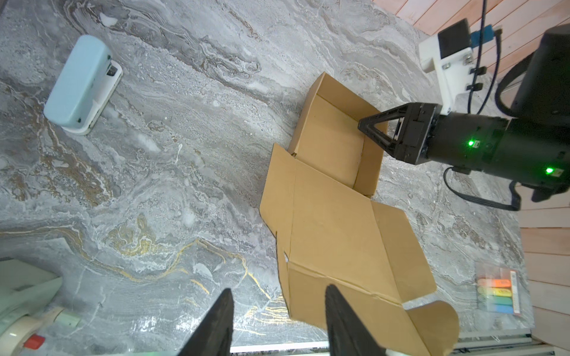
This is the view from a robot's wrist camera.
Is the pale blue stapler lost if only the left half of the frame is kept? No.
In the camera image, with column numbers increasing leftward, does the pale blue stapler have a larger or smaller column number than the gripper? Larger.
